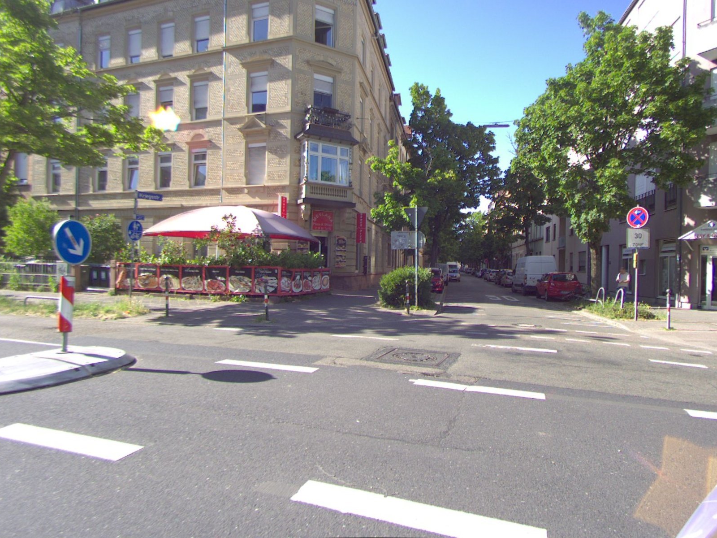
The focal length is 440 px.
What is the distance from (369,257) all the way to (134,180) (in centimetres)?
1470

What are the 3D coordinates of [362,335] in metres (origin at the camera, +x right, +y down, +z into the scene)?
(0.09, 1.30, 9.04)

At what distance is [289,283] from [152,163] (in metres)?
14.2

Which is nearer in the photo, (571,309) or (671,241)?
(571,309)

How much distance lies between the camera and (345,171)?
77.2 feet

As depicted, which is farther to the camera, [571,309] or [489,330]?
[571,309]

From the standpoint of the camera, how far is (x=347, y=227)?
77.8 ft

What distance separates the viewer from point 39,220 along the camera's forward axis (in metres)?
22.2

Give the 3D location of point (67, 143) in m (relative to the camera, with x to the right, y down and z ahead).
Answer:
(-9.03, -3.77, 14.16)

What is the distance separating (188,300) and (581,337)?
508 inches

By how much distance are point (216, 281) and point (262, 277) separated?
6.56 feet

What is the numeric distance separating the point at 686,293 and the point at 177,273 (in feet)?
66.8

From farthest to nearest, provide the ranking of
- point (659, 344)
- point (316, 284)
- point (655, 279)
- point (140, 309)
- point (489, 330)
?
point (655, 279) → point (316, 284) → point (140, 309) → point (489, 330) → point (659, 344)

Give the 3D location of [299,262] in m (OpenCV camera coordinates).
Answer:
(-2.26, -0.25, 17.27)

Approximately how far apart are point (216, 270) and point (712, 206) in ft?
62.9

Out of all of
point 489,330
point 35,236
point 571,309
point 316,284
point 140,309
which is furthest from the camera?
point 35,236

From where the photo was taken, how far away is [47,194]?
93.2ft

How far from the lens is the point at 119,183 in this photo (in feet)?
86.7

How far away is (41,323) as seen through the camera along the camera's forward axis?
1060 centimetres

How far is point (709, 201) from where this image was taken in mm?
15973

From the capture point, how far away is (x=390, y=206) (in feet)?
66.4

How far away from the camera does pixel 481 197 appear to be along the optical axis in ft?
127

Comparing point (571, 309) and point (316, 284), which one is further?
point (316, 284)
